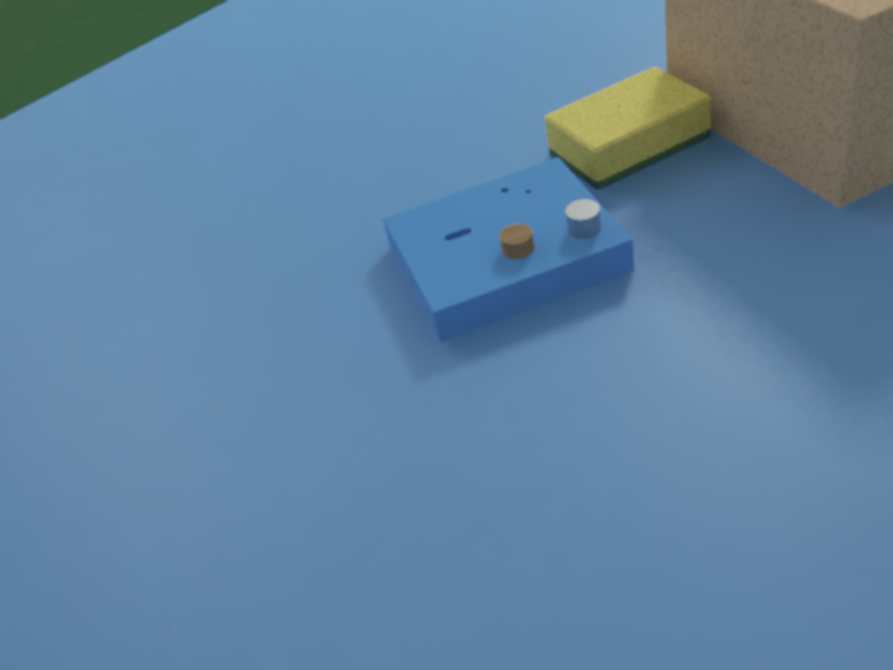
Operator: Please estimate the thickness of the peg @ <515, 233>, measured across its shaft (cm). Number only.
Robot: 2.1
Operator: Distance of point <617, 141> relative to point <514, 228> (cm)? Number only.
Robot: 11.4
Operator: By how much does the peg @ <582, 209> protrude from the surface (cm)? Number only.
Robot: 1.5
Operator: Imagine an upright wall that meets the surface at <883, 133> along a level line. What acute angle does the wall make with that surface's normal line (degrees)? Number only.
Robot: 90
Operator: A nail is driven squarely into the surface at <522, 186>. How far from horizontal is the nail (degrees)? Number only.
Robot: 89
